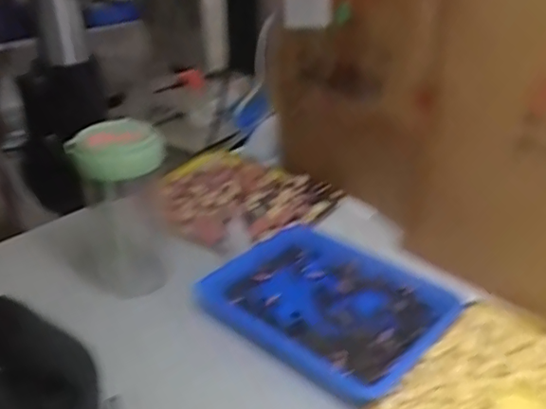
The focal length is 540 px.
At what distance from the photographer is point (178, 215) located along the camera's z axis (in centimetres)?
70.4

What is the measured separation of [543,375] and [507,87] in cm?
25.3

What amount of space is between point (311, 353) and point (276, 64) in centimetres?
45.7

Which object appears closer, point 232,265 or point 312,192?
point 232,265

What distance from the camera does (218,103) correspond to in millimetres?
1028

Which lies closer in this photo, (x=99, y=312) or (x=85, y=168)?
(x=85, y=168)

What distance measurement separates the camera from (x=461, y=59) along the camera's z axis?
527mm

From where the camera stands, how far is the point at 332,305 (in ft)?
1.779

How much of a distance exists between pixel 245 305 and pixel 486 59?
1.065 feet

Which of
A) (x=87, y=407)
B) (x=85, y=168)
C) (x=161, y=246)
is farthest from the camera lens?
(x=161, y=246)

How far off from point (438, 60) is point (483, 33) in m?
0.053

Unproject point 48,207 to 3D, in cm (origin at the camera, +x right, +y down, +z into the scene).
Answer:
(-41.8, 0.6, 100.0)

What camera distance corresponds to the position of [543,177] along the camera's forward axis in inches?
19.53

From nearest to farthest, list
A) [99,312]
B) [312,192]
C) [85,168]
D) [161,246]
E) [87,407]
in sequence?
1. [87,407]
2. [85,168]
3. [99,312]
4. [161,246]
5. [312,192]

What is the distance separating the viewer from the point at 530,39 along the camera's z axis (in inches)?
18.90

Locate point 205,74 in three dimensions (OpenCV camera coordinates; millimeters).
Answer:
(-161, -308, 1282)

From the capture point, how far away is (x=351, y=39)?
638mm

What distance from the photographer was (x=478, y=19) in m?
0.506

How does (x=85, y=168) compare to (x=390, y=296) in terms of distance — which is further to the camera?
(x=390, y=296)

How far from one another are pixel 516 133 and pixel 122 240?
0.428 meters

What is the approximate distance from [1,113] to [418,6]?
4.634ft

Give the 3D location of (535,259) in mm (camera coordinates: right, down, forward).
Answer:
(242, 51, 511)

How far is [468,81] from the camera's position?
525 mm
